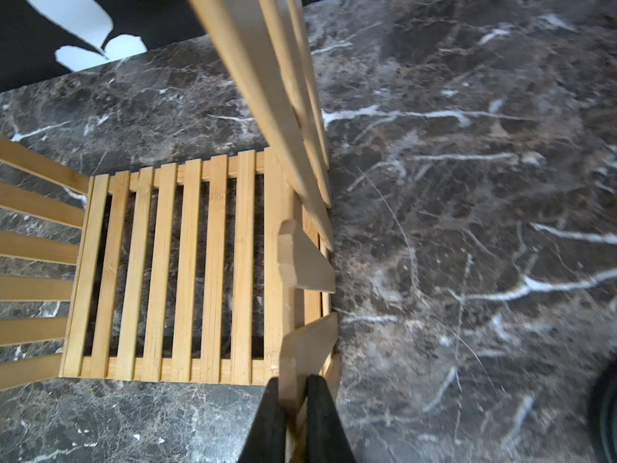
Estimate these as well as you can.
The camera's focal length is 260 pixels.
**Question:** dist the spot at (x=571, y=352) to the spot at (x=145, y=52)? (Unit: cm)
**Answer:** 55.0

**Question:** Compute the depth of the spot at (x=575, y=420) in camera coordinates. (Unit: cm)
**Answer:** 19.8

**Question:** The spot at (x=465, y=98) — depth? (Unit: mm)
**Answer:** 262

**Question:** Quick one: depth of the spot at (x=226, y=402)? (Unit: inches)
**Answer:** 9.5

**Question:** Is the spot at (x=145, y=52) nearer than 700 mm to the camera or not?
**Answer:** Yes

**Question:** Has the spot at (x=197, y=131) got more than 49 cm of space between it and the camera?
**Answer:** No

